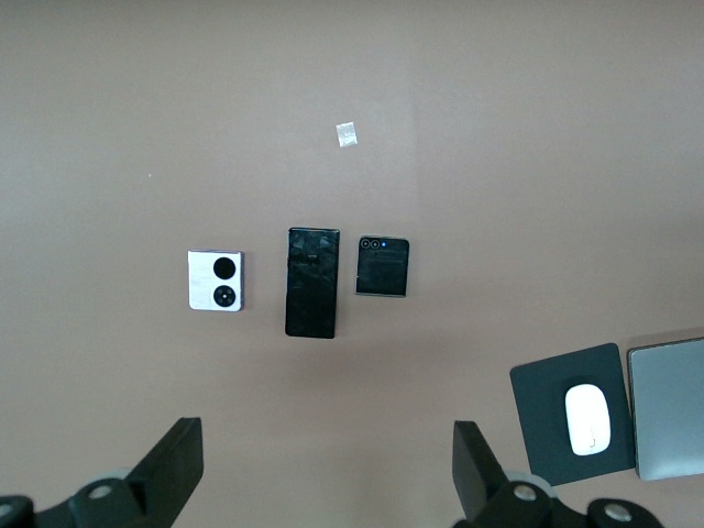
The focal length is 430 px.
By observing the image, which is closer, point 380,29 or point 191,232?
point 380,29

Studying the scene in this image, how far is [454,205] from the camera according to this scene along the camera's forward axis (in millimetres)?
592

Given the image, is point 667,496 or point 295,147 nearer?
point 295,147

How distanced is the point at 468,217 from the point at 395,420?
32.1 centimetres

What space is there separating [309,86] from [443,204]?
0.791ft

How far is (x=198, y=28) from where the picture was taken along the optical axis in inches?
21.92

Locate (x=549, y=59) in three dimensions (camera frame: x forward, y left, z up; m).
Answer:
(0.558, -0.256, 0.276)

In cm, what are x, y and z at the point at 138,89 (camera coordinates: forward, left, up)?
(57.1, 29.4, 24.2)

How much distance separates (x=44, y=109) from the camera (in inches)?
22.72

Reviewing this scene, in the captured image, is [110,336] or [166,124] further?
[110,336]

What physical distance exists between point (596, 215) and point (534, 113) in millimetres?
166

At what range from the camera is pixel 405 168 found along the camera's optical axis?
0.58 m

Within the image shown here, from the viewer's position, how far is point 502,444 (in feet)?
2.12

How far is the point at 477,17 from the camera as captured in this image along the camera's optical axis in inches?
21.64

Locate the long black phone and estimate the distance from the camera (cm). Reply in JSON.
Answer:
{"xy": [312, 283], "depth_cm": 60.5}

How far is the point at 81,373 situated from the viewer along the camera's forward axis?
639 millimetres

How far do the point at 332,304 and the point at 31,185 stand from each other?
0.46m

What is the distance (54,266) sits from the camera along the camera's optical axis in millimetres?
613
